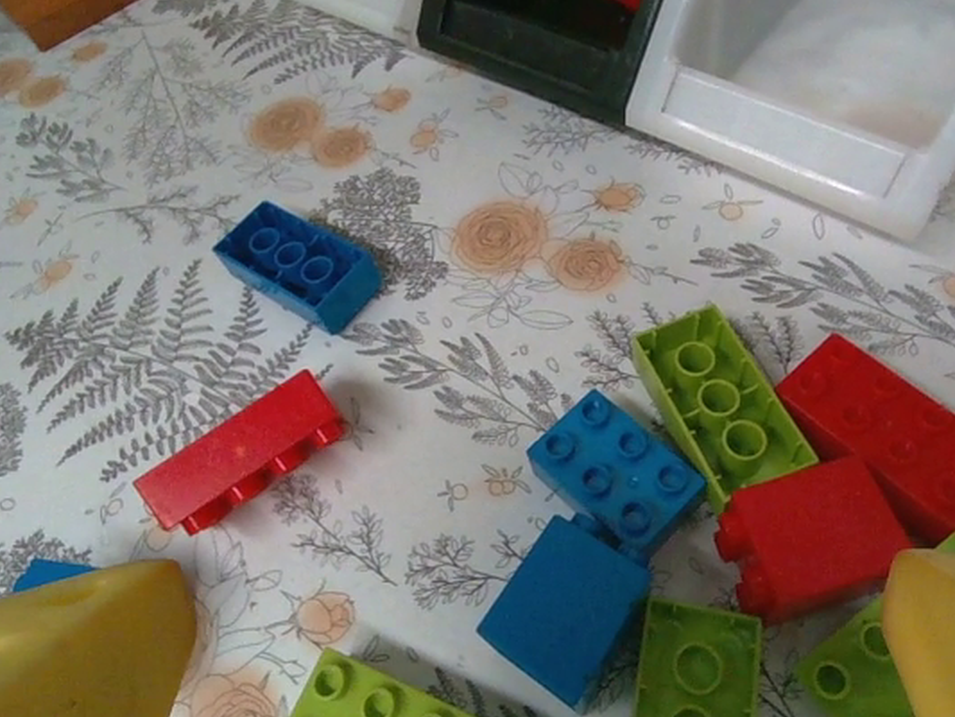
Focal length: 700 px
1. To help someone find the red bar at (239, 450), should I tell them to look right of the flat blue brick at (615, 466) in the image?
no
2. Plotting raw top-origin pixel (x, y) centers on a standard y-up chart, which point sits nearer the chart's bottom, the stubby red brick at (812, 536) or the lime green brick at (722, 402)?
the lime green brick
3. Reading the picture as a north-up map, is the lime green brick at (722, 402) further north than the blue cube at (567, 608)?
yes
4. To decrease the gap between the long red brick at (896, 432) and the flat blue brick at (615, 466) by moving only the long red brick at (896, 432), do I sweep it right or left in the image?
left
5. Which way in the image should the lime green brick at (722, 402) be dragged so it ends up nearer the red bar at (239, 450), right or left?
left
